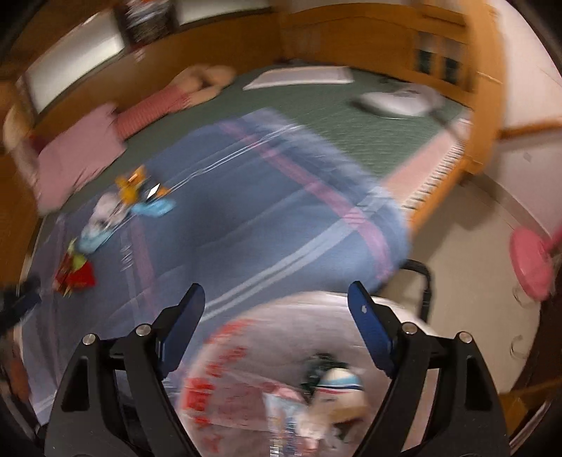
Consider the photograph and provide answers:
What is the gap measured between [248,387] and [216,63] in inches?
65.67

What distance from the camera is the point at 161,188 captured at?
0.429 m

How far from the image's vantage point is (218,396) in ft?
0.657

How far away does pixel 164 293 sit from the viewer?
28.3cm

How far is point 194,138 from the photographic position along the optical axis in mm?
595

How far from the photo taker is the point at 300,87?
0.793 metres

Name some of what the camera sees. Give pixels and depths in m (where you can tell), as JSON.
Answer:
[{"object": "green bedsheet", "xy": [316, 116], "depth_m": 0.566}, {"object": "blue band", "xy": [337, 385]}, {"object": "pale blue wrapper", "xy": [155, 208], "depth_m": 0.391}, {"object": "orange wrapper", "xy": [132, 185], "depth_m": 0.346}, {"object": "red wrapper", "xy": [79, 278]}, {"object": "pink pillow", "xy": [77, 155]}]

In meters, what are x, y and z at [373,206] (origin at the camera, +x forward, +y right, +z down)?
(0.329, 0.156, -0.036)

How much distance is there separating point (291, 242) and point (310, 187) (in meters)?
0.117

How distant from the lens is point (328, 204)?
342mm

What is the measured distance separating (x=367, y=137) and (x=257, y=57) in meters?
1.372

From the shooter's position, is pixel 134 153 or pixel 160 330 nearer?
pixel 160 330

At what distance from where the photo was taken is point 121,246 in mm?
363

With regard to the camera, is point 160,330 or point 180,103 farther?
point 180,103

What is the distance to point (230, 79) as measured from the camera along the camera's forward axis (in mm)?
989

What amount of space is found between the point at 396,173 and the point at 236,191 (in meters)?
0.314

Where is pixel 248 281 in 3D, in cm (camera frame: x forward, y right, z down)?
(28.2, -3.9, 7.0)

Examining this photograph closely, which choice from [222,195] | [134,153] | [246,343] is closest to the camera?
[246,343]
